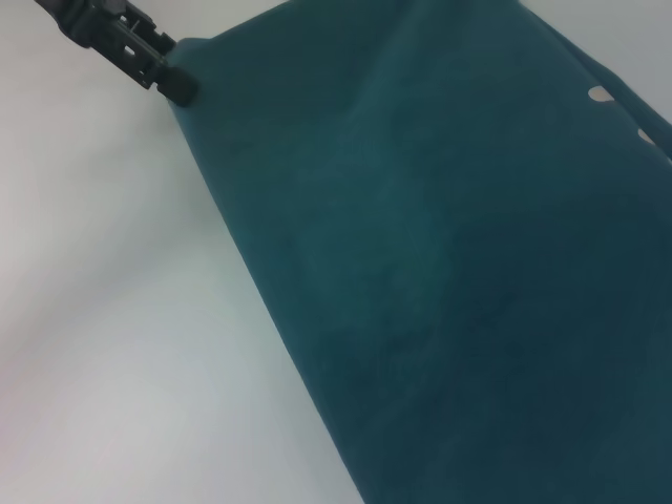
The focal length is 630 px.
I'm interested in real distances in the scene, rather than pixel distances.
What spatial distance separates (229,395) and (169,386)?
32 mm

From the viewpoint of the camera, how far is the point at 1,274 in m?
0.382

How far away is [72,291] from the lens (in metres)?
0.368

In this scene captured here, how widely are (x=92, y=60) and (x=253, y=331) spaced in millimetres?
277

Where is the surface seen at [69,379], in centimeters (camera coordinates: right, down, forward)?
(-14.2, 6.6, 33.4)

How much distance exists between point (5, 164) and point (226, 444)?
10.33 inches

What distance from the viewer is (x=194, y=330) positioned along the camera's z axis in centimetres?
33.6

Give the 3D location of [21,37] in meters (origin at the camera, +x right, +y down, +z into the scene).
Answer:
(-0.254, -0.171, 0.507)

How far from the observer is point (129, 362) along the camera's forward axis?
335 mm

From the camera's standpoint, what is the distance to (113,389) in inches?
12.90

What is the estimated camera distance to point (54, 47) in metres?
0.495

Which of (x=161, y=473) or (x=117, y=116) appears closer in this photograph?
(x=161, y=473)

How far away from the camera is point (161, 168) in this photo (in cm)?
40.7

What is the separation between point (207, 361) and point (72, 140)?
206 mm

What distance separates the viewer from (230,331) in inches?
13.01

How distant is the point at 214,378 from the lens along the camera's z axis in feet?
1.057

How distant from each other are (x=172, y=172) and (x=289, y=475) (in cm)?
20.7

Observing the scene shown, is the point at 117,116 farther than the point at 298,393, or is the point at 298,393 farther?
the point at 117,116

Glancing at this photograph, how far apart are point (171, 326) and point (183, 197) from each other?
8.7 cm

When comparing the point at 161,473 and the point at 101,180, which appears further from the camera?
the point at 101,180

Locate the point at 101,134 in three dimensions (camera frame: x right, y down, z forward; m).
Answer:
(-0.164, -0.081, 0.436)
